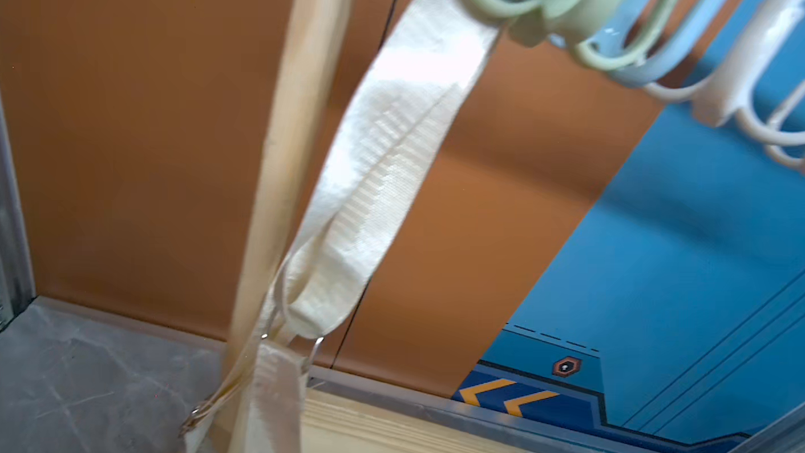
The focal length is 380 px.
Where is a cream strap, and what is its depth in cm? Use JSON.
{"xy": [414, 88], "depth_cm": 15.0}
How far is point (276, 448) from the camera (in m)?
0.18
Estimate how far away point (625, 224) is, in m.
0.45
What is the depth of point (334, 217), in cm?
17.1
